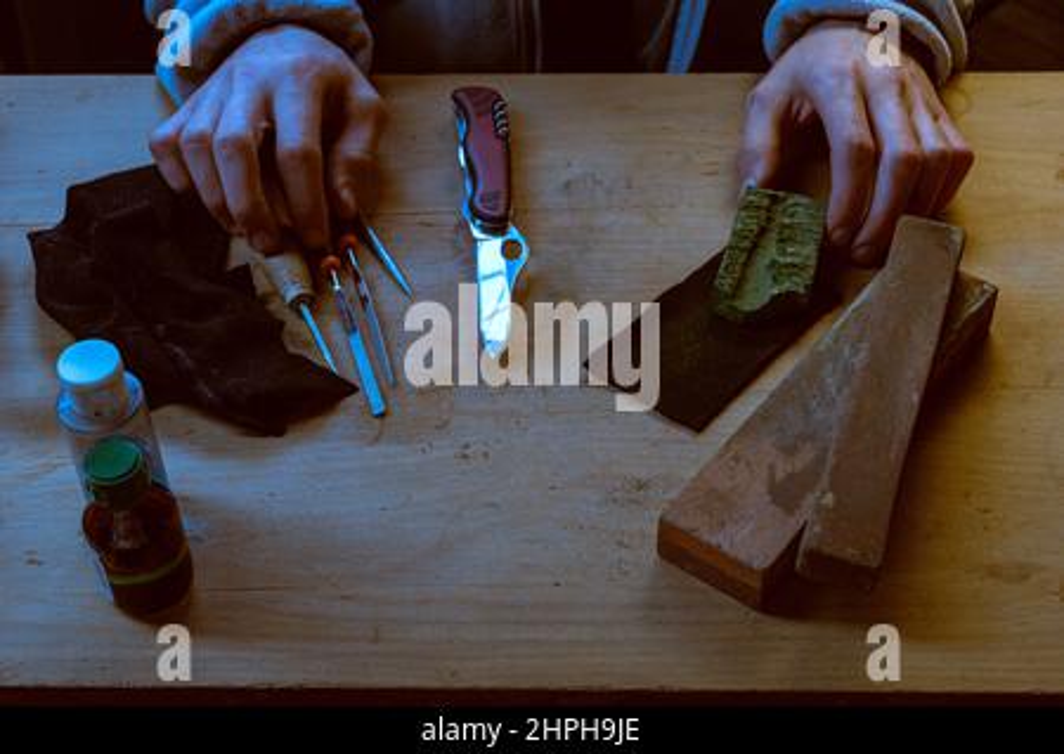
Query: Can I get the width of the green abrasive block (inches)? Round it. Leave out the unit.
Result: 2
Query: Before I do anything, I need to know how wide the whetstone at [786, 462] is. Report lengths in inches. Round it. Leave out the unit.
Result: 2
Query: Guess the length of the metal tool at [490, 209]. Report lengths in inches. Round it. Leave out the unit.
Result: 6
Query: Ignore everything else; how wide is the small glass bottle at [135, 530] (inches)? Round it. Leave out the unit.
Result: 2
Query: what's the real distance the bottle cap at [117, 471] to the bottle with blue cap at [102, 405]
Report lengths in inches. Round it. Leave out the unit.
Result: 2
Query: Please work out how wide the bottle cap at [117, 471] is. Report lengths in inches. Round it. Leave out the unit.
Result: 1
Query: How much jaw opening does the metal tool at [490, 209] require (inches)? Round it. Leave out the unit.
Result: 1
